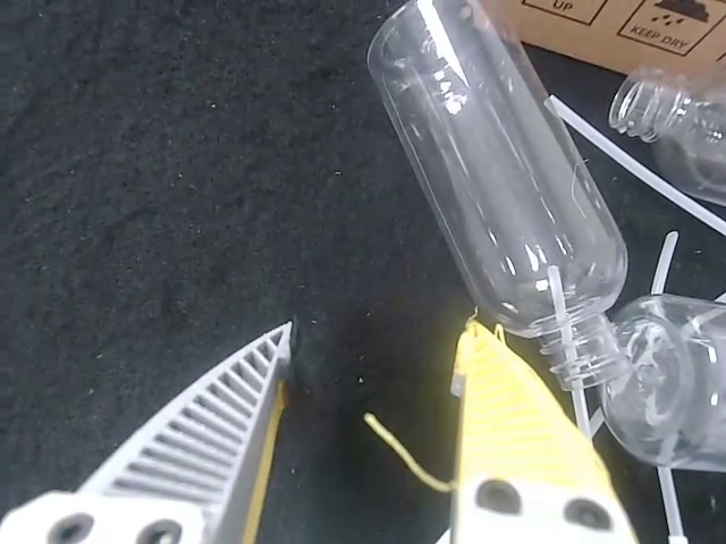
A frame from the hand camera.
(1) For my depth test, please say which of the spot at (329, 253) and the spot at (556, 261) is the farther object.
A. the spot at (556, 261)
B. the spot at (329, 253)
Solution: B. the spot at (329, 253)
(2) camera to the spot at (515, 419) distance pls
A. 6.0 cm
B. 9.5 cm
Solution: B. 9.5 cm
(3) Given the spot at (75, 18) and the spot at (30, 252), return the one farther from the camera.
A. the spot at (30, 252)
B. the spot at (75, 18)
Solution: B. the spot at (75, 18)
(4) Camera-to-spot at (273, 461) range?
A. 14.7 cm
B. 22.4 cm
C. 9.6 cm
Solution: A. 14.7 cm
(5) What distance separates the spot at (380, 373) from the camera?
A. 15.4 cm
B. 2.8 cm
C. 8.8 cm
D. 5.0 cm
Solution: A. 15.4 cm
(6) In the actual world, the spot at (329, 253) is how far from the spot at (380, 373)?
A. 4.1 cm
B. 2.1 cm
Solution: A. 4.1 cm
